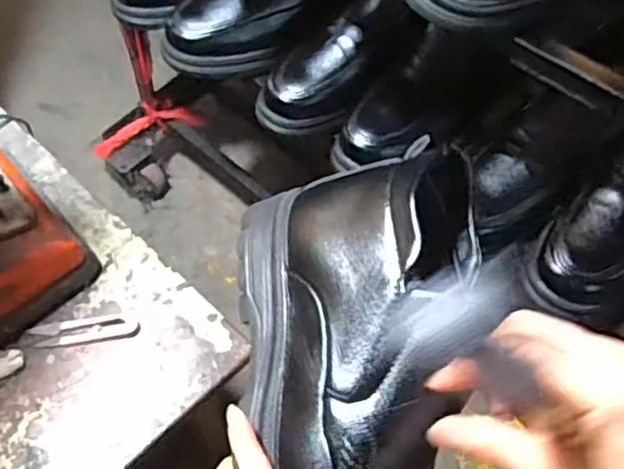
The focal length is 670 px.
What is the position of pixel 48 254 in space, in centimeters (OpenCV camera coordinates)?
(-23.1, 1.7, 56.3)

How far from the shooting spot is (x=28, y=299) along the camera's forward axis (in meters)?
0.566

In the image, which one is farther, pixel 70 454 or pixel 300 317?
pixel 70 454

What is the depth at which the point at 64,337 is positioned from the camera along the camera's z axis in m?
0.576

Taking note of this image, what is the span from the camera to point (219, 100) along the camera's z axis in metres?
1.141

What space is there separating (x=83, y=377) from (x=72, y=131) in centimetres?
77.2

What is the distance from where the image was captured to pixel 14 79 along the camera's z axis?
126.8 cm

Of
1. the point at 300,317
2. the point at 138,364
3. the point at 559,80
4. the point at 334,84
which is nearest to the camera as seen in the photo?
the point at 300,317

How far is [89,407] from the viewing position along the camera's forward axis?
54.4cm

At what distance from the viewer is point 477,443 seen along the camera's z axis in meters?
0.285

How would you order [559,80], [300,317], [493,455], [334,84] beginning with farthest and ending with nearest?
[334,84] > [559,80] > [300,317] > [493,455]

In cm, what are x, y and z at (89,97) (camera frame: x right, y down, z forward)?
(-44.3, -27.1, 130.4)

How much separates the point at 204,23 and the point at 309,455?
0.579 m

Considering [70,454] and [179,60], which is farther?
[179,60]

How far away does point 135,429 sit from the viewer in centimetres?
53.7

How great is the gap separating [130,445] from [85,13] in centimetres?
111.4

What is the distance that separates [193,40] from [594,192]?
1.500ft

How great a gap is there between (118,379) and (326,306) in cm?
27.2

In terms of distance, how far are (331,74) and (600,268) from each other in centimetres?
32.1

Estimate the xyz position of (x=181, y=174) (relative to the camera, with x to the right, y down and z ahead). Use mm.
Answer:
(-230, -104, 1152)

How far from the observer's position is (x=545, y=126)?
27.56 inches

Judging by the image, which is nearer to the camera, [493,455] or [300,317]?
[493,455]

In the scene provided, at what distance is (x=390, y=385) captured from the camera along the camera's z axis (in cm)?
33.7
